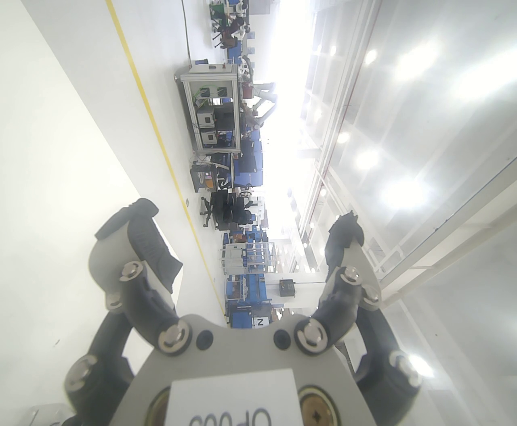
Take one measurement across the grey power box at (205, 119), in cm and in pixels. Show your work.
Actual size ≈ 32.3 cm
Opposite edges: (205, 107), (206, 127)
Apparent size = √((206 − 205)² + (127 − 107)²) = 20 px
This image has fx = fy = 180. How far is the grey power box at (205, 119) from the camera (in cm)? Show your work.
Depth = focal length × actual size ÷ apparent size = 180 × 32.3 ÷ 20 = 290.7 cm
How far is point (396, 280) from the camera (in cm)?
391.2
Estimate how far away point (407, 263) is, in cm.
360.2
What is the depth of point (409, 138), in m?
3.87
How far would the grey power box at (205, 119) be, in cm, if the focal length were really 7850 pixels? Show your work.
Depth = focal length × actual size ÷ apparent size = 7850 × 32.3 ÷ 20 = 12677.7 cm
